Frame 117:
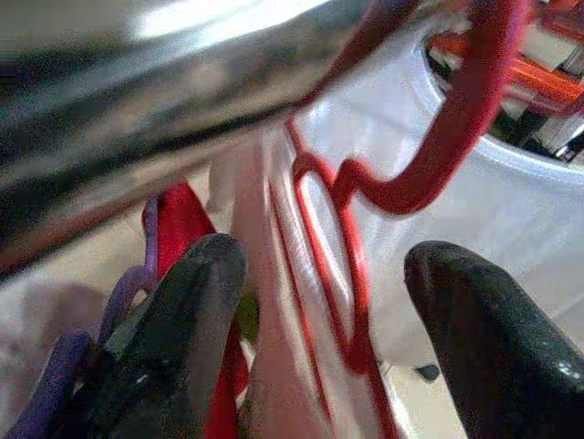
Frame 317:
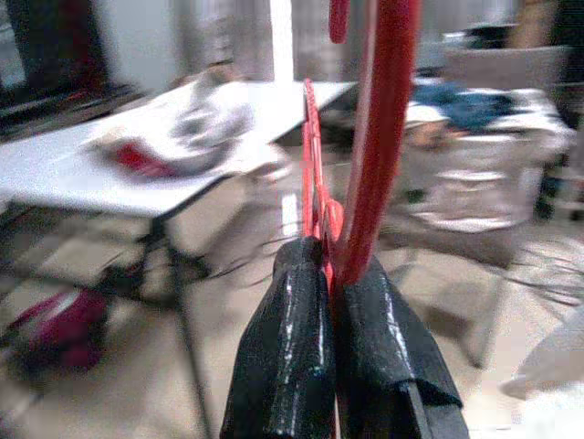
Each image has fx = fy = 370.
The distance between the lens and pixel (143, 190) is 645 mm.
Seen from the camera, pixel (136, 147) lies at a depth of 663 mm.
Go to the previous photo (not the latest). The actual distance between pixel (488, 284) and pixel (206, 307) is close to 55 mm.
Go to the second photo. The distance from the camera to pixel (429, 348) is 61 mm.
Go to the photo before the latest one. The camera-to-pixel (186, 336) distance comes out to 63 mm.
